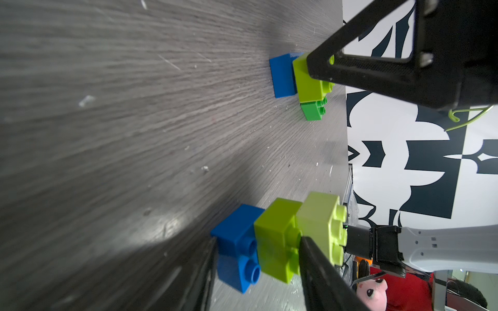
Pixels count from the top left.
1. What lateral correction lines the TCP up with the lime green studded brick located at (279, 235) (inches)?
0.5 inches right, approximately.
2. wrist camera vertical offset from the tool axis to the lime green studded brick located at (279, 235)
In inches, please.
It's 0.8 inches up.
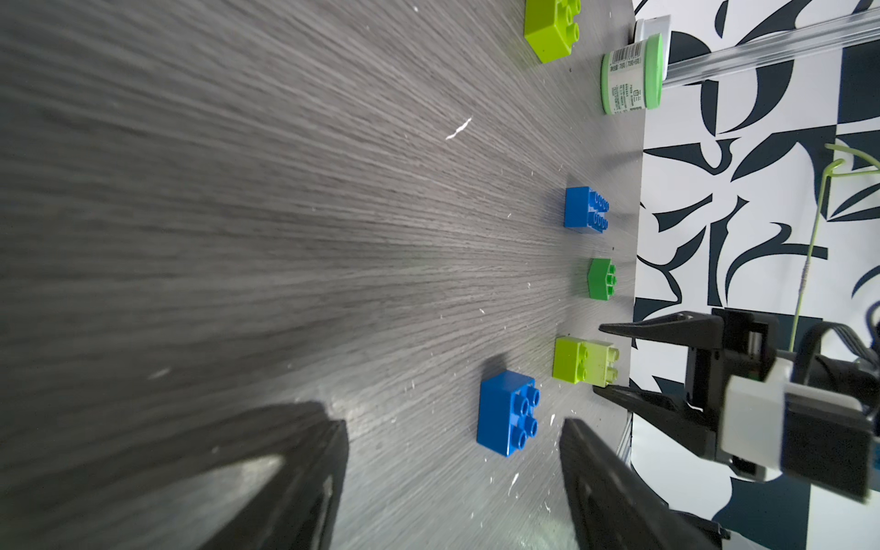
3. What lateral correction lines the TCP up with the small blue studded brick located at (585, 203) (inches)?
4.4 inches right, approximately.
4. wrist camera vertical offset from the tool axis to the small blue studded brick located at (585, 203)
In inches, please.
It's 0.6 inches up.
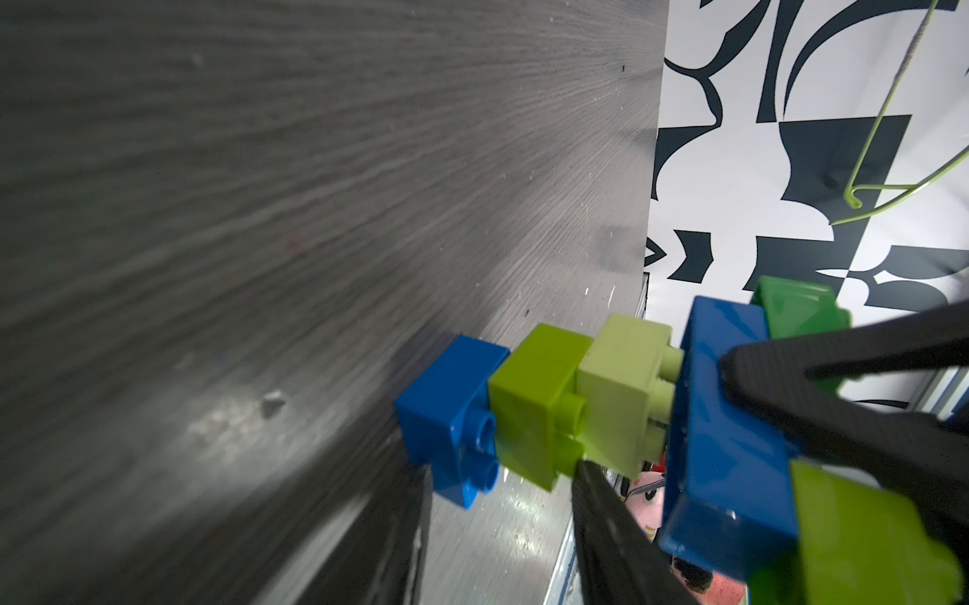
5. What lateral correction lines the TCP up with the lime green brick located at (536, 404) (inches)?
0.4 inches right, approximately.
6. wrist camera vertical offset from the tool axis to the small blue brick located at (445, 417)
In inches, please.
It's 1.2 inches up.
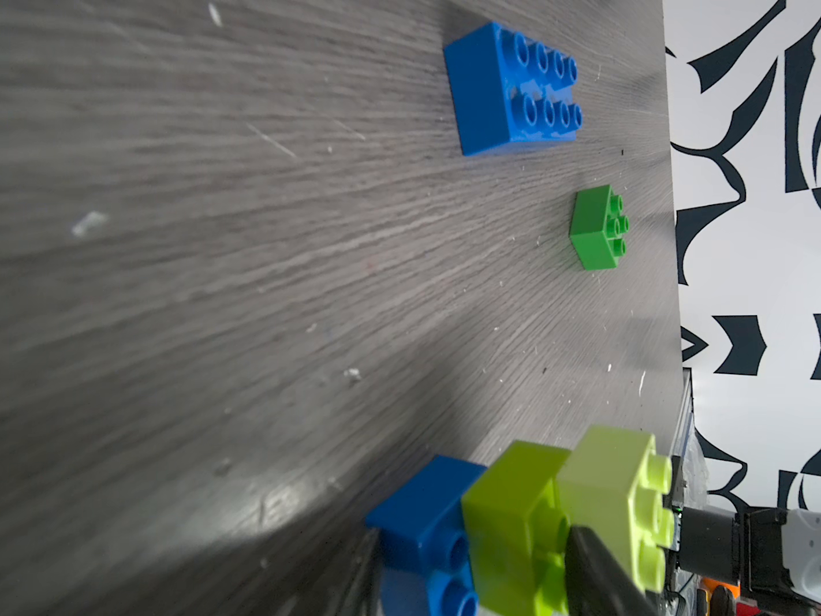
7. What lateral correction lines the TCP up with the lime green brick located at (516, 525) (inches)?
0.5 inches right, approximately.
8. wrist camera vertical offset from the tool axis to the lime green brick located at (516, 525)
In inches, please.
It's 0.6 inches up.
